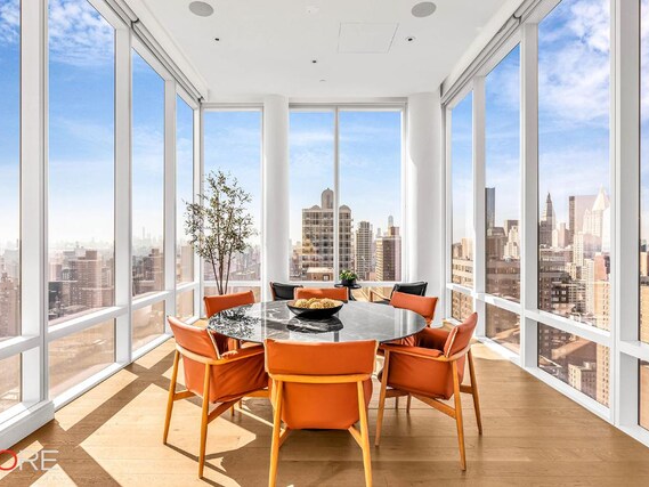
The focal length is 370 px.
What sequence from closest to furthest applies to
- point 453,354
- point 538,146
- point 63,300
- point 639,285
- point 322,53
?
point 453,354
point 639,285
point 63,300
point 538,146
point 322,53

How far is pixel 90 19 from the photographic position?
3697mm

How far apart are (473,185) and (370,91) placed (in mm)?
2349

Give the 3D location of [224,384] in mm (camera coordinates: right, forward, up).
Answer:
(-625, 2288, -879)

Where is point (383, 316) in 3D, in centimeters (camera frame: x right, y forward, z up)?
(47, 297, -59)

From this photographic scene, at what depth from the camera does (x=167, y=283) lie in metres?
5.34

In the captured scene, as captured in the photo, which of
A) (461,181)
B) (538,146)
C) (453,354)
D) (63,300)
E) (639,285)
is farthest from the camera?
(461,181)

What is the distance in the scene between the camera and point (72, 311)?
3372 millimetres

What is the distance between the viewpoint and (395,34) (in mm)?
4466

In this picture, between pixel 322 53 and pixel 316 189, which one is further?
pixel 316 189

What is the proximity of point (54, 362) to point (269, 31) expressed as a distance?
4.10 m

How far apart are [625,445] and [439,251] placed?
3.85m

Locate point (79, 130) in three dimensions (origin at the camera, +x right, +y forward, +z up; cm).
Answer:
(-238, 354, 109)

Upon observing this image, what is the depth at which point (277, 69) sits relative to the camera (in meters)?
5.34

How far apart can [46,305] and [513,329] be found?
468cm

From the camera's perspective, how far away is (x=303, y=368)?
6.31 feet

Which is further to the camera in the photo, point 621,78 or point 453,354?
point 621,78

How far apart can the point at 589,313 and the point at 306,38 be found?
4.22m

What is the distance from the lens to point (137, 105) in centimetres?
461

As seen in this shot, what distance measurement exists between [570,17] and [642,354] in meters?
3.01

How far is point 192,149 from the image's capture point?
20.9 feet

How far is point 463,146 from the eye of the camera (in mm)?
5774

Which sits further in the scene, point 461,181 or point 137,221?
point 461,181
